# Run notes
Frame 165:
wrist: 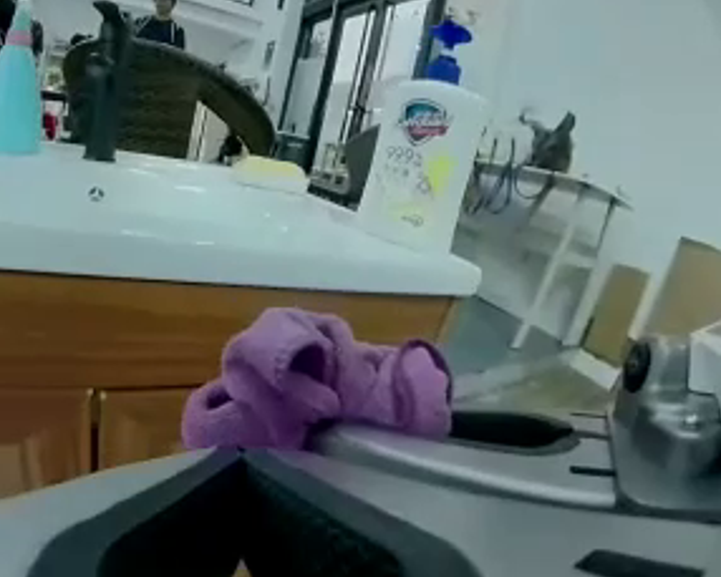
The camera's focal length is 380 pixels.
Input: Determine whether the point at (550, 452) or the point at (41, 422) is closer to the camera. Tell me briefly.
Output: Going with the point at (550, 452).
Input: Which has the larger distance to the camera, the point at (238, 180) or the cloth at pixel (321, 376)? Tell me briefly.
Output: Farther: the point at (238, 180)
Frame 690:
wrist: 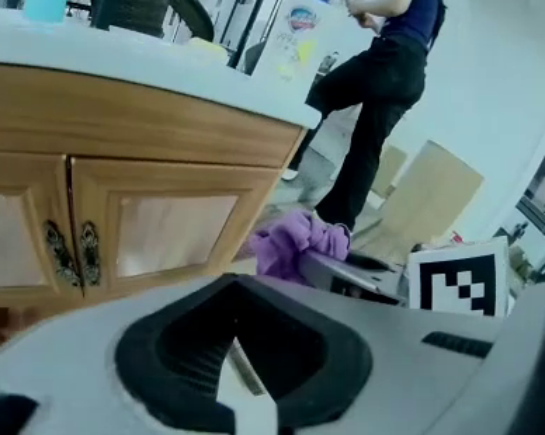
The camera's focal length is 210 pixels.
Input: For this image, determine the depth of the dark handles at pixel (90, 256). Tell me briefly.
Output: Depth: 21.7 centimeters.
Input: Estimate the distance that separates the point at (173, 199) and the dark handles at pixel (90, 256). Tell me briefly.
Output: I'd say 13.6 centimeters.
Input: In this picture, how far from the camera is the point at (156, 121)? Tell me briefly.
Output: Roughly 15.9 centimeters.
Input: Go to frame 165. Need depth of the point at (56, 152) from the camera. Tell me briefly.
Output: Close to 35.6 centimeters.
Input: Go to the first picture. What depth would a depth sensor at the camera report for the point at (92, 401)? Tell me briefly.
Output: Roughly 18.1 centimeters from the viewpoint.
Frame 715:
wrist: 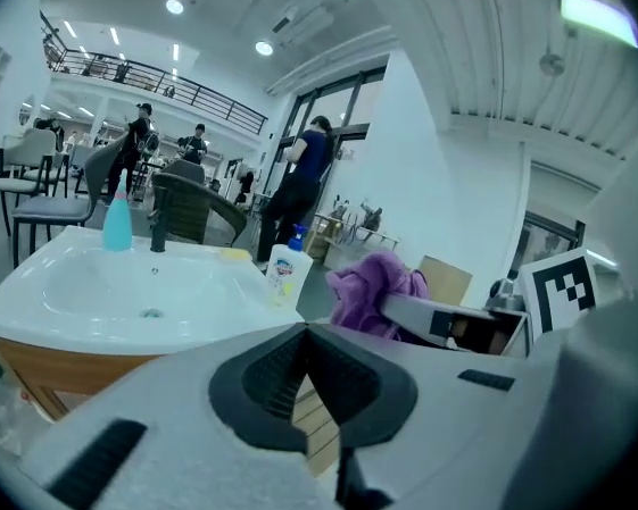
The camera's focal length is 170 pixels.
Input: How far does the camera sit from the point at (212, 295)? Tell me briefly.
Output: Looks like 33.3 centimeters.
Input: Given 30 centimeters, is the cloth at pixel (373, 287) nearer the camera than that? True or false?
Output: True
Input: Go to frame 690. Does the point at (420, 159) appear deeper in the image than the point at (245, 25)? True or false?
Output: False
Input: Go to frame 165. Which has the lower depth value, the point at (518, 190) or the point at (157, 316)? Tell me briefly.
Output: Pretty sure it's the point at (157, 316).
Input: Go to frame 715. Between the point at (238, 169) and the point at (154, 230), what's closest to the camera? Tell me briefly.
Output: The point at (154, 230), I think.
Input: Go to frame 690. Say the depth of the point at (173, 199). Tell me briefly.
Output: 24.9 centimeters or so.
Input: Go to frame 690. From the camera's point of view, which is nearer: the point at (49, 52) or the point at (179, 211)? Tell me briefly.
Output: The point at (49, 52) is nearer the lens.
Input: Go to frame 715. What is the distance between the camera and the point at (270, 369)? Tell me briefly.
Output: Approximately 7.4 centimeters.
